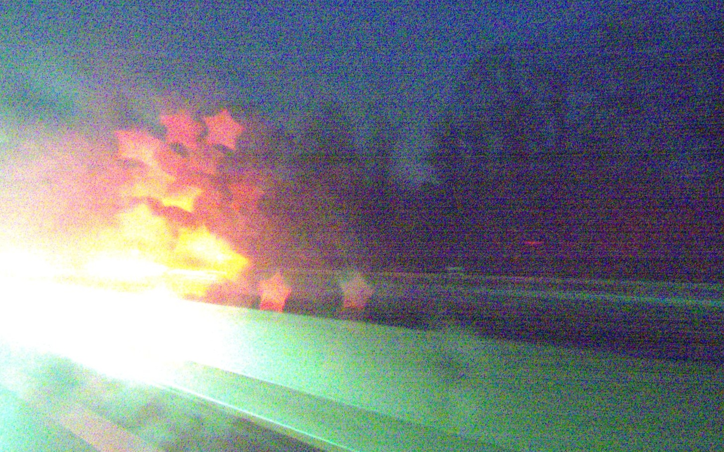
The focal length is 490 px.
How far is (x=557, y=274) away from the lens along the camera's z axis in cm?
3583

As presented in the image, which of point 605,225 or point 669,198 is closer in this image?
point 605,225

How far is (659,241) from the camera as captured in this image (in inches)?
1363

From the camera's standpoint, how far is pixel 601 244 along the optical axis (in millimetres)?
36916

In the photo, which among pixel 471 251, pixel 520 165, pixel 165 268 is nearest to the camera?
pixel 165 268

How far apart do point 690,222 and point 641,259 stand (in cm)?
527

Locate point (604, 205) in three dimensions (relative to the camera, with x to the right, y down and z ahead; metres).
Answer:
(19.52, -1.57, 39.25)

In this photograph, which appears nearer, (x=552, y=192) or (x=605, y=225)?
(x=605, y=225)

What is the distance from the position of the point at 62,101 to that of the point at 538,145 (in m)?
68.2

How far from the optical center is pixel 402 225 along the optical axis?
44.7 metres

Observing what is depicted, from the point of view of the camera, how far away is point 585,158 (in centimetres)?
3935

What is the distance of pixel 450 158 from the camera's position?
61.8 meters

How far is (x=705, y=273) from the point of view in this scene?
30.4 meters

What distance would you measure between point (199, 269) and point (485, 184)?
3014cm

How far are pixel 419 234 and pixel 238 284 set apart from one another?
28192 millimetres

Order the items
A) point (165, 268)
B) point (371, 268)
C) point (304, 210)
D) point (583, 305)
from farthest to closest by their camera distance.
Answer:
point (304, 210) → point (371, 268) → point (583, 305) → point (165, 268)

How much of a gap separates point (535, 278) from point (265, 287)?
1746 cm

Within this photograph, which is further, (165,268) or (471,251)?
(471,251)

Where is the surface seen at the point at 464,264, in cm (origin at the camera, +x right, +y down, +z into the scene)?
(869, 316, 4164)

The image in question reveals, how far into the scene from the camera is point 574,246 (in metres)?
38.1

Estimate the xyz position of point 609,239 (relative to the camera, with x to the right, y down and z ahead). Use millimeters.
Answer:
(18816, 989, 36960)

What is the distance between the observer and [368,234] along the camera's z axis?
170ft

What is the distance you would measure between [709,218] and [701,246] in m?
7.23
